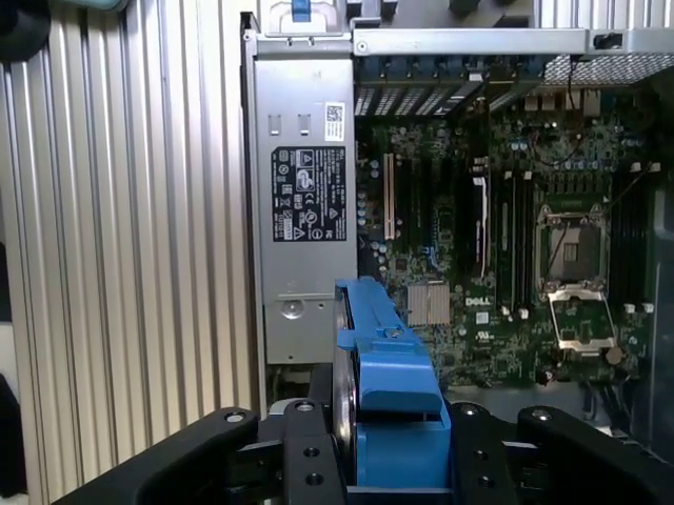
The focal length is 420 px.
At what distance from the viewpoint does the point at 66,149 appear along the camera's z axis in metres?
0.43

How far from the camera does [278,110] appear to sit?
0.902ft

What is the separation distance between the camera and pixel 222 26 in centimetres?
43.0

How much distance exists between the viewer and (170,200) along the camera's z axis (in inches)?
17.48

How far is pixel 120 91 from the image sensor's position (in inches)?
16.99

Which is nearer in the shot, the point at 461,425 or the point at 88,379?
the point at 461,425

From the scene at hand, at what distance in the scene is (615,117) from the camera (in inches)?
16.86

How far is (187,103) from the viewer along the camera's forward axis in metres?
0.43

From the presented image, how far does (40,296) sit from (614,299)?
2.032 feet

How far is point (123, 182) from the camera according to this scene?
439mm

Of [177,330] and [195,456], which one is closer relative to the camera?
[195,456]

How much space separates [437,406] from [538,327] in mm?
395

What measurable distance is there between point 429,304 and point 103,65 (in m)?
0.42

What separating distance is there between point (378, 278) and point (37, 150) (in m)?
0.38

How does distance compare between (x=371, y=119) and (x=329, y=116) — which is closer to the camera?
(x=329, y=116)

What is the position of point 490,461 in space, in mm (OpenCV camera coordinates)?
(33, 44, 89)

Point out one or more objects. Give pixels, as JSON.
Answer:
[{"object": "motherboard", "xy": [495, 233]}]

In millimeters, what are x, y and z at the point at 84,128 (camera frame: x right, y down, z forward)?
(-266, -136, 434)
